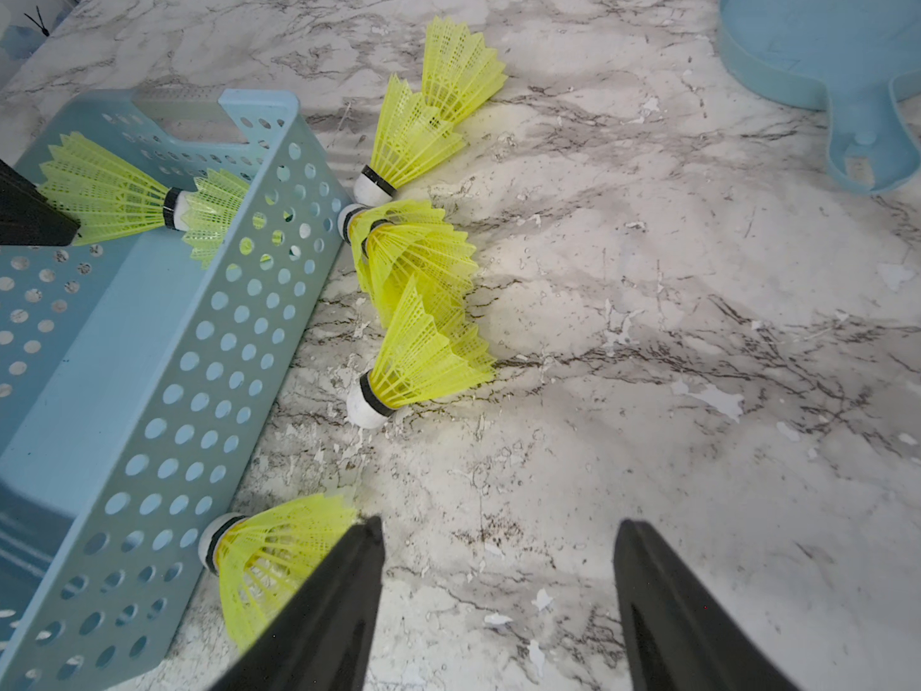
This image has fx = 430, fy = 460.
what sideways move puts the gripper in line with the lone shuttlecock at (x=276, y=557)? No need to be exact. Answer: left by 9 centimeters
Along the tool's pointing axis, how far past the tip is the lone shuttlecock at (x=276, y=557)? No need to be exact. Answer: ~6 centimeters
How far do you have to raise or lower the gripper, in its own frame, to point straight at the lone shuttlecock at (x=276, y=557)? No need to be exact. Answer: down by 9 centimeters
